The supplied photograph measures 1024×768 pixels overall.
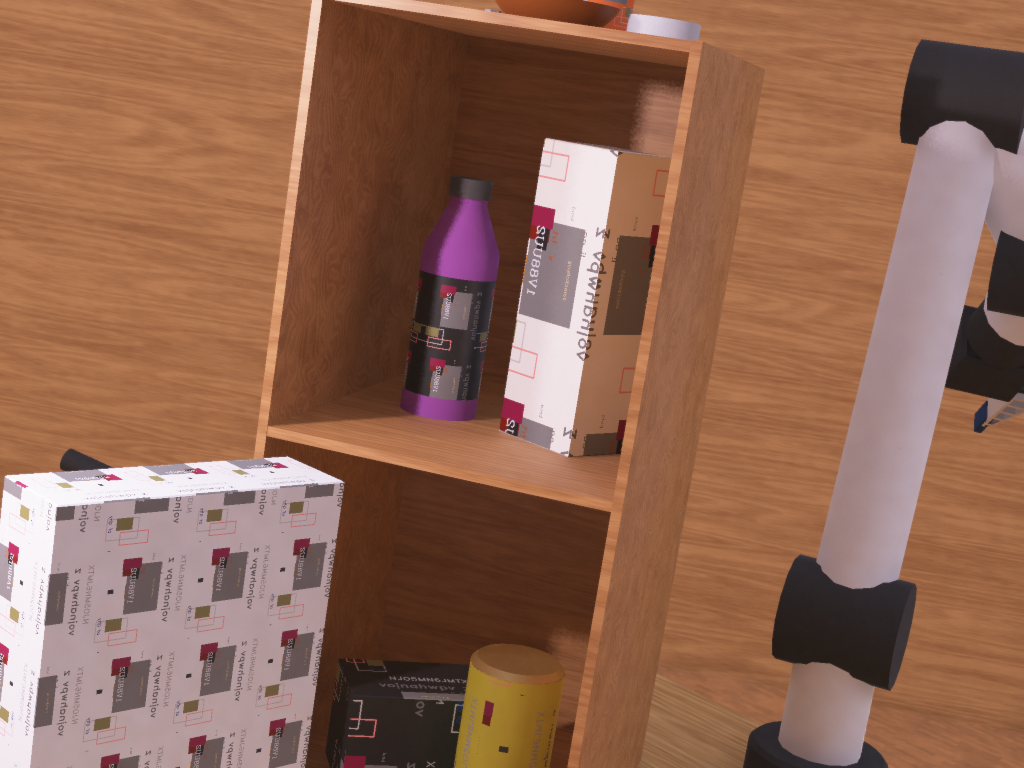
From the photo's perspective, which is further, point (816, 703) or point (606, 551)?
point (816, 703)

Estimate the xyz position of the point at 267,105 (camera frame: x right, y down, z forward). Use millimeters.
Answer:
(-560, -637, 3627)

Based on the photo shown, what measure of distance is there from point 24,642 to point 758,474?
2949 millimetres

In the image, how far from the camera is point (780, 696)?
367.3 centimetres

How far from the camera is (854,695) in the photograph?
4.039 ft

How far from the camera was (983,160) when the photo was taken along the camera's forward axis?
1.246m

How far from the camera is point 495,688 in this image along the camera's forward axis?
1.068m

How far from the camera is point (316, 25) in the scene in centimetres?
95.9

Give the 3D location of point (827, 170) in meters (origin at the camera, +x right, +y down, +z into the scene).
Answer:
(0.700, -0.474, 3.518)

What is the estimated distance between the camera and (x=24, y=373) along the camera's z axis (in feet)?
12.460

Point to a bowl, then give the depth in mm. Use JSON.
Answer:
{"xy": [561, 11], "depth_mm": 1042}

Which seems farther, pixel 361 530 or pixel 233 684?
pixel 361 530

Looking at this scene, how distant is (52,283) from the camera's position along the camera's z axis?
375.3cm

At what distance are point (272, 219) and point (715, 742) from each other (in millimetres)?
2535

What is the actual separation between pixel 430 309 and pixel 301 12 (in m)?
2.648

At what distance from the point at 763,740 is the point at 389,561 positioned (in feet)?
1.101

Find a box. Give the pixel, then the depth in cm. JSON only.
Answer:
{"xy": [395, 714], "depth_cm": 111.8}

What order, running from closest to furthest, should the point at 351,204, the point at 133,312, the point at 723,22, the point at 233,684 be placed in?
1. the point at 233,684
2. the point at 351,204
3. the point at 723,22
4. the point at 133,312

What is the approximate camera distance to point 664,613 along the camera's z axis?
124.3cm
